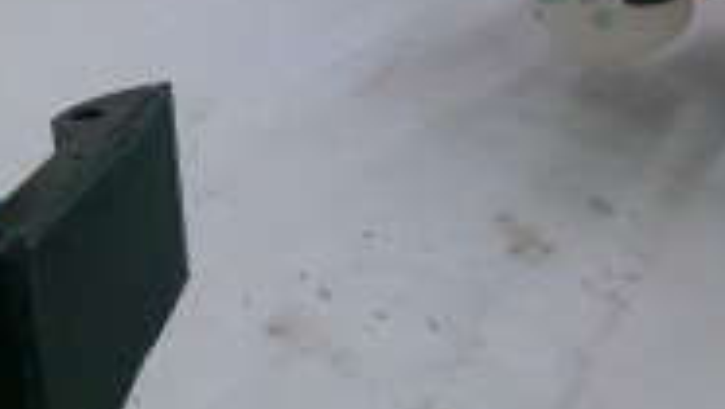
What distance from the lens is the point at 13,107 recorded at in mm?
298

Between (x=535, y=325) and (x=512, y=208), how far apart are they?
1.86 inches

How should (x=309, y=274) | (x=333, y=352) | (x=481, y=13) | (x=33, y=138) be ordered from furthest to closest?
(x=481, y=13)
(x=33, y=138)
(x=309, y=274)
(x=333, y=352)

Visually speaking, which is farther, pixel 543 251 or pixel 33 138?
pixel 33 138

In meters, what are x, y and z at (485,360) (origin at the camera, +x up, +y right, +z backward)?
(-0.039, 0.031, -0.215)

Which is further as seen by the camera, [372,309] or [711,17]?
[711,17]

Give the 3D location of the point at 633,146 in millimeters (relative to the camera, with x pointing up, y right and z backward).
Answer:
(20, 93, -285)

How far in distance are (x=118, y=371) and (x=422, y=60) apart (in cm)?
25.2

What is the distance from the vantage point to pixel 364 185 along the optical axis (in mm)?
267

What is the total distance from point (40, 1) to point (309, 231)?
184 millimetres

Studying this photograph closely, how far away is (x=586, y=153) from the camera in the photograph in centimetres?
28.2

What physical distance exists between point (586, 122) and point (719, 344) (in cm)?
10.1

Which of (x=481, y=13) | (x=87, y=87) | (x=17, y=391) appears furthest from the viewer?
(x=481, y=13)

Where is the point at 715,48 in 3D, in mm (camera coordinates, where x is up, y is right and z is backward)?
(64, 147, -339)

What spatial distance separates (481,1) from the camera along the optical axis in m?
0.366

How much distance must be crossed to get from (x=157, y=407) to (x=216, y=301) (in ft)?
0.112

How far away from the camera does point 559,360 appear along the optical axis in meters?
0.216

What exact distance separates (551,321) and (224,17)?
0.647ft

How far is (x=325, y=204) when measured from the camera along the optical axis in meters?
0.261

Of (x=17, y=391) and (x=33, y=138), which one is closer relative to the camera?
(x=17, y=391)

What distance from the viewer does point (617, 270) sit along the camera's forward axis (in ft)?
0.786

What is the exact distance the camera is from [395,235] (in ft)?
0.819

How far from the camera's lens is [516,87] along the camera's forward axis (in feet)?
1.024
